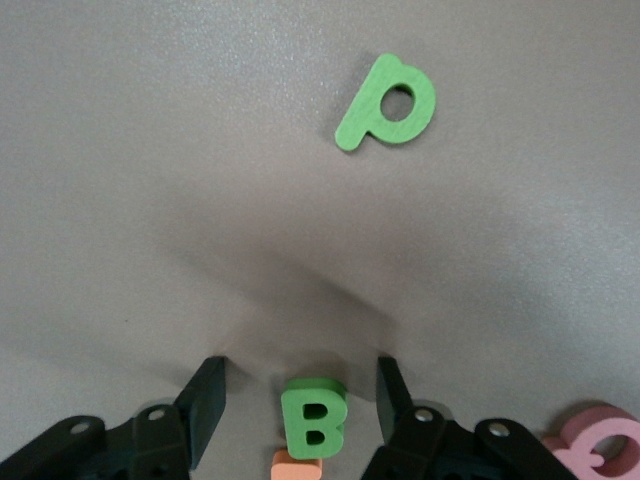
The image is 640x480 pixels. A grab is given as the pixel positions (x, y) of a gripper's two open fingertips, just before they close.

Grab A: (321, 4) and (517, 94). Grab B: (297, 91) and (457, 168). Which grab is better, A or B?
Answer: B

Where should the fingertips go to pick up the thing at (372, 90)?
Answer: [[325, 79], [446, 153]]

